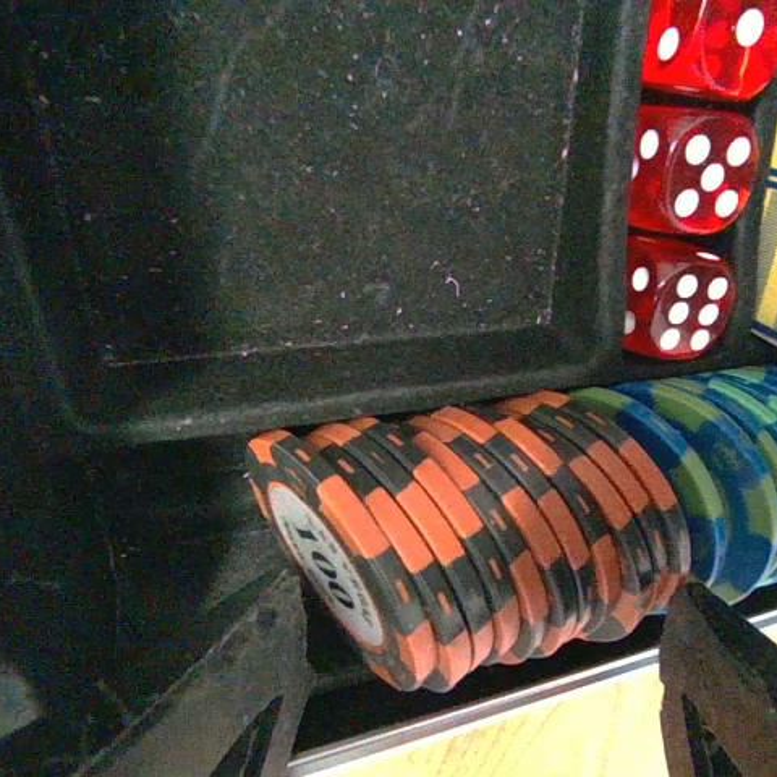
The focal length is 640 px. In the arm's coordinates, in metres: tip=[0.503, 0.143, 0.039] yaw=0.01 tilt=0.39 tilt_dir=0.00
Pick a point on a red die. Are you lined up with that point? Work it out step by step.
Red die: at (679, 284)
Where the gripper would land: (488, 601)
Error right in the picture ≈ 0.040 m
Error up in the picture ≈ 0.040 m
Picture right, in the arm's axes = (cos(yaw), sin(yaw)) = (cos(0.01), sin(0.01)) = (1.000, 0.010)
Picture up, in the arm's axes = (-sin(yaw), cos(yaw)) = (-0.010, 1.000)
Move = error right * picture right + error up * picture up = 0.040 * (1.000, 0.010) + 0.040 * (-0.010, 1.000) = (0.040, 0.040) m
Target = tip + move = (0.503, 0.143) + (0.040, 0.040) = (0.543, 0.183) m
Length of the move = sqrt(0.040^2 + 0.040^2) = 0.057 m
Lined up (within 0.02 m)? 0.057 >= 0.02, so no
